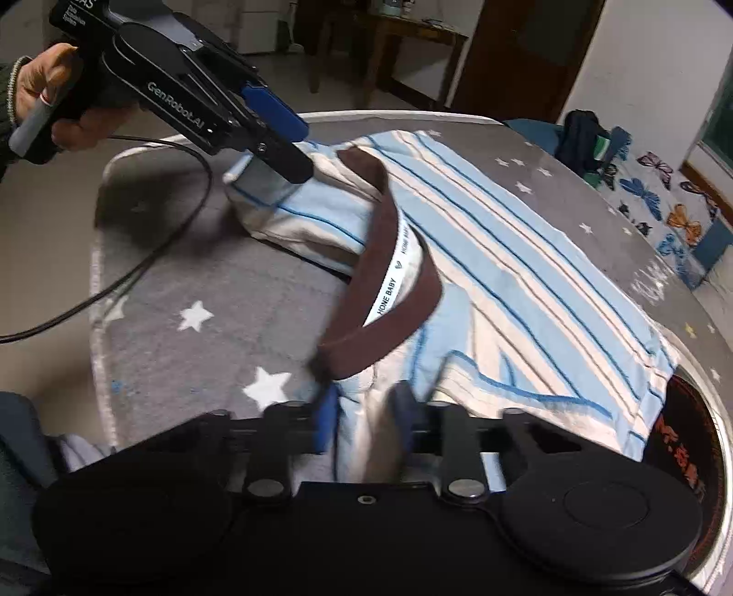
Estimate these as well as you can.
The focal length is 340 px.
what is distance of the spot at pixel (614,364) to the camera
Tell me briefly. Answer: Roughly 9.7 inches.
Depth reading at the spot at pixel (303,94)? Answer in a sentence. Answer: Its depth is about 87.6 inches.
What's the distance between the spot at pixel (205,440) and the spot at pixel (635,193)? Answer in a sentence. Answer: I get 68.2 inches.
need distance the spot at pixel (304,45) to the spot at pixel (478,162)
Answer in a sentence. Answer: I get 164.8 inches.
Could you estimate how far the spot at pixel (133,347) is from the camera? Tell me briefly. Answer: Estimated at 7.0 inches.
What's the depth to the spot at pixel (304,45)? Tell me briefly. Answer: About 126.8 inches from the camera.
The spot at pixel (635,193) — depth? Answer in a sentence. Answer: It's about 44.9 inches away.
